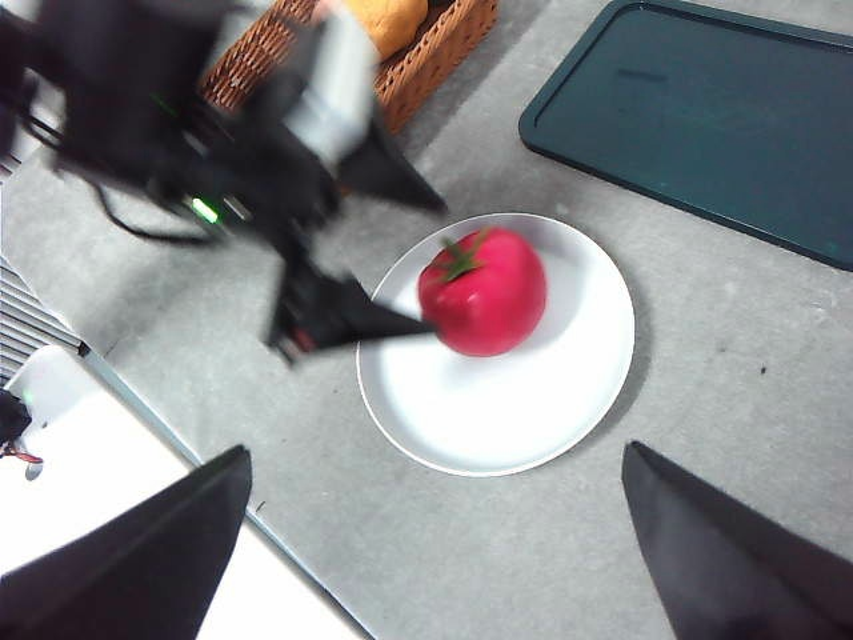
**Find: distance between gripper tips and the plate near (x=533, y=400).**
26.1 cm

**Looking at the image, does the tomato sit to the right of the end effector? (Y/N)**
Y

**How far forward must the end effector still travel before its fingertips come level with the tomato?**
21.5 cm

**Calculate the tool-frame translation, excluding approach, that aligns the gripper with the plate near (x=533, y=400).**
right: 6.0 cm, down: 11.2 cm

